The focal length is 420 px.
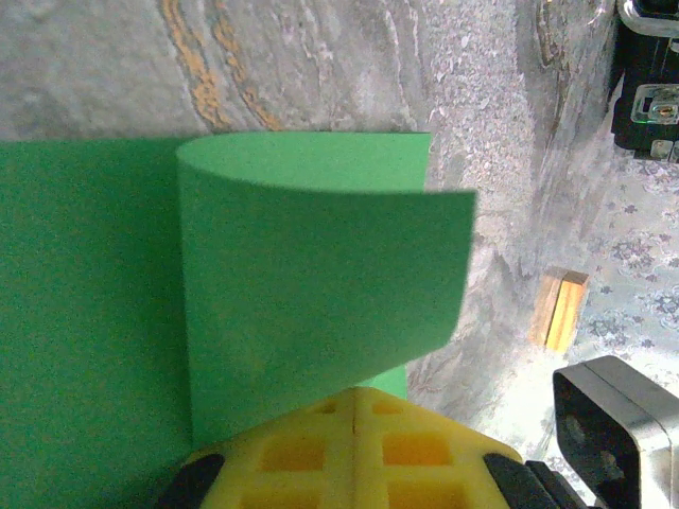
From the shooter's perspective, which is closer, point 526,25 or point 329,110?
point 329,110

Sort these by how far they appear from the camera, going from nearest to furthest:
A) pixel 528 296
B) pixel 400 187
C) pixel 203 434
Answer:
pixel 203 434, pixel 400 187, pixel 528 296

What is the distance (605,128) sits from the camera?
294mm

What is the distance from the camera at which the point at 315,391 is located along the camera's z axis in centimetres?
7.1

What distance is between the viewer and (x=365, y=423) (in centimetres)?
7.3

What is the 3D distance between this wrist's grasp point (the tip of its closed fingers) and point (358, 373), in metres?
0.024

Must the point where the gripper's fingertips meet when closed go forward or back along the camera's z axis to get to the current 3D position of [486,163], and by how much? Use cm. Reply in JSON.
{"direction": "forward", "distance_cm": 3.8}

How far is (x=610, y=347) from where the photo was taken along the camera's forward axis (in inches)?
23.30

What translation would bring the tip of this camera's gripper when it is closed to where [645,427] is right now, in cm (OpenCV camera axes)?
(8.6, 1.5, 2.6)

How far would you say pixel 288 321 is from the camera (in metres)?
0.062

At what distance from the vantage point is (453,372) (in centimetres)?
16.1

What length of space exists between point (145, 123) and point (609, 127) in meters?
0.352

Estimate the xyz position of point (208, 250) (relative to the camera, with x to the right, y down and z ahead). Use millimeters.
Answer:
(-18, -1, 54)

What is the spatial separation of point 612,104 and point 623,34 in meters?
0.062

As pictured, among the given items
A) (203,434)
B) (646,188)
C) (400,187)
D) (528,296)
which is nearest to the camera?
(203,434)

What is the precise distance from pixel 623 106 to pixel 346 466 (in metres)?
0.293

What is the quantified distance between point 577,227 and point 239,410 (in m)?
0.316

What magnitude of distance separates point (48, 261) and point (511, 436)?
1.177 feet

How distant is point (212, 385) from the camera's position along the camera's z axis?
0.061 meters

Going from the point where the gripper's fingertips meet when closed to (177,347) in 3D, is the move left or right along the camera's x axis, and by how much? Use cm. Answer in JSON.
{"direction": "left", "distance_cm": 2.4}

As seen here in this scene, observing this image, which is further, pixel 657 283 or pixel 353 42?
pixel 657 283

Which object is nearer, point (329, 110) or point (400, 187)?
point (329, 110)

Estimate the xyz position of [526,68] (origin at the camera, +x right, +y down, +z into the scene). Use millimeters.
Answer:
(61, -62, 137)

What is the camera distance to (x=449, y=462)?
6.3 cm

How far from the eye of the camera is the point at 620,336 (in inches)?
22.99

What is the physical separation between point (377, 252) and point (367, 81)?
0.033 metres

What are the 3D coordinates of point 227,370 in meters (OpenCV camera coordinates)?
(-0.017, 0.017, 0.061)
